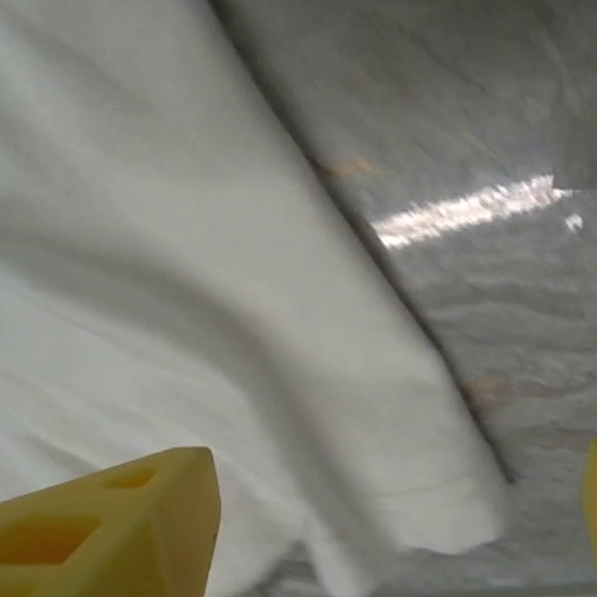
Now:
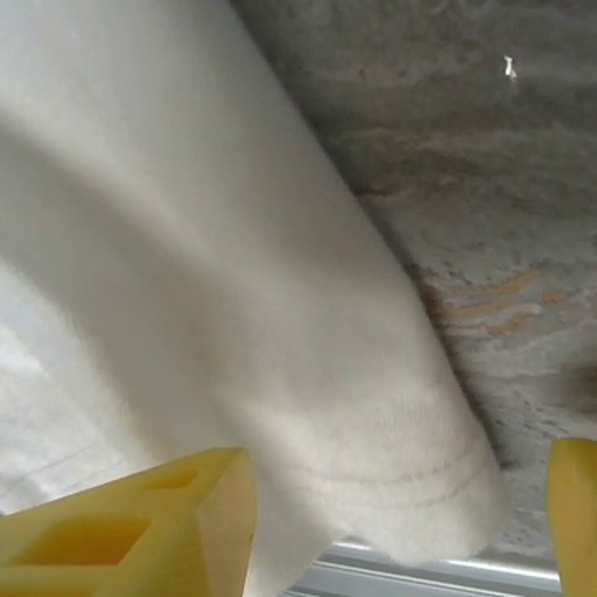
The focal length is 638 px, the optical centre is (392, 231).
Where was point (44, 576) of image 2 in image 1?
on the gripper
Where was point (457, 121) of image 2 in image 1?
[441, 303]
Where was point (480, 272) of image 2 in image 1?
[459, 379]
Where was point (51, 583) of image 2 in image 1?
on the gripper
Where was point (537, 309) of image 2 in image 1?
[492, 397]
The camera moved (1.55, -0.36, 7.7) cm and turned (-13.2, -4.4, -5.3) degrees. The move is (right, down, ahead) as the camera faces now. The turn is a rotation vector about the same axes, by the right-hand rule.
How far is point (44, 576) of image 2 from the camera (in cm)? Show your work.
In image 1: it moves with the camera, so can't triangulate
Estimated depth ≈ 5.9 cm
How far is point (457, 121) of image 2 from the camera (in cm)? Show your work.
In image 1: (441, 303)
Lens distortion: small
Without the rotation = (441, 303) rotated by (13.2, 4.4, 5.3) degrees = (491, 162)
Parallax in y = 162 - 121 = 41 px
Pixels from centre = 162 - 231 = -69 px
Depth = (focal length × move down - pixels from centre × move ahead) / parallax = (638 × (-0.36) - (-69) × 7.7) / 41 = (-229.68 - (-531.3)) / 41 = 301.62 / 41 = 7.4 cm
